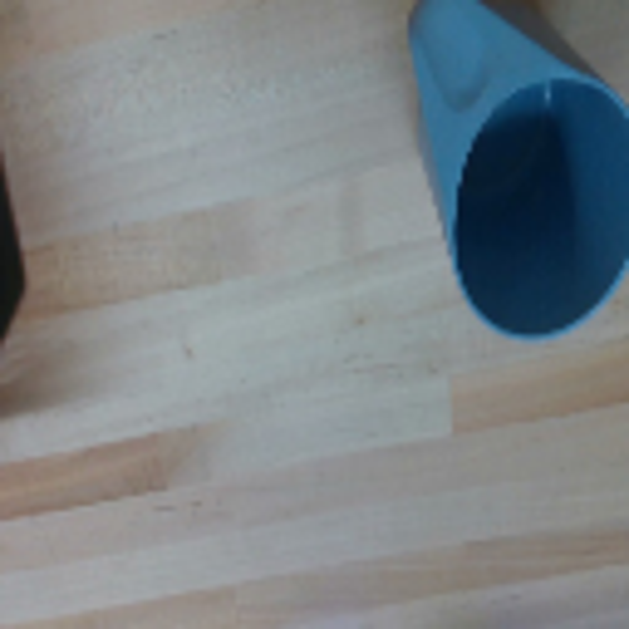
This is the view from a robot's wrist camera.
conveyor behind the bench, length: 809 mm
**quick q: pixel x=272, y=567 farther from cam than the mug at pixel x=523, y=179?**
yes

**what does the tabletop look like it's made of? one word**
Wood

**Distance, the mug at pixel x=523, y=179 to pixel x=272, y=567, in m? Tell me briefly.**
The distance is about 0.264 m.

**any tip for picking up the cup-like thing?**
Grip it gently around the outside so the thin wall doesn't get squeezed out of shape.

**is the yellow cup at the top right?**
The cup there is blue.

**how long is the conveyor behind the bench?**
809 mm

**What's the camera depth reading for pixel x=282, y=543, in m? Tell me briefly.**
Its depth is about 0.434 m.

